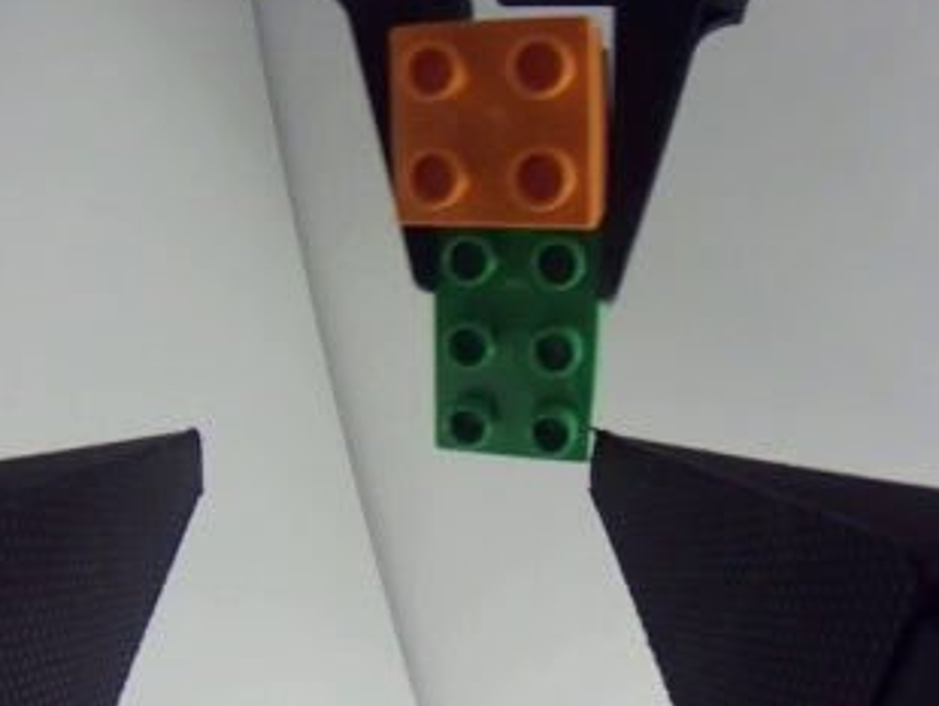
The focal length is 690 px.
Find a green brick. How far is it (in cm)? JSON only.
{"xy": [516, 374], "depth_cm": 12.7}
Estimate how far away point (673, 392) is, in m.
0.637
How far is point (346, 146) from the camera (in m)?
0.745
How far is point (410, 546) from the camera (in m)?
0.671
